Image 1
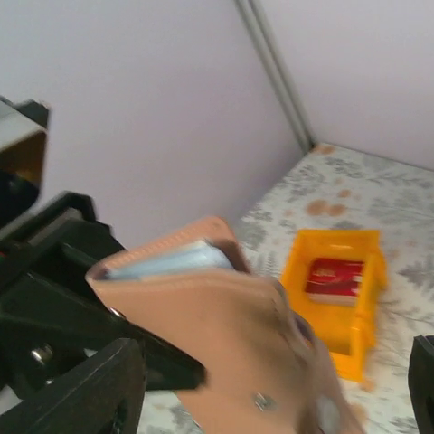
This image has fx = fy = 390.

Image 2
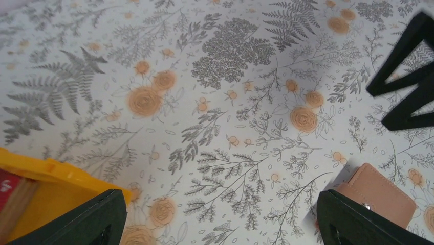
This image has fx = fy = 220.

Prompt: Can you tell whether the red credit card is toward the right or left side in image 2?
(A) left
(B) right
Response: A

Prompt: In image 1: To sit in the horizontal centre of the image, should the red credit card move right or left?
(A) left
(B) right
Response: A

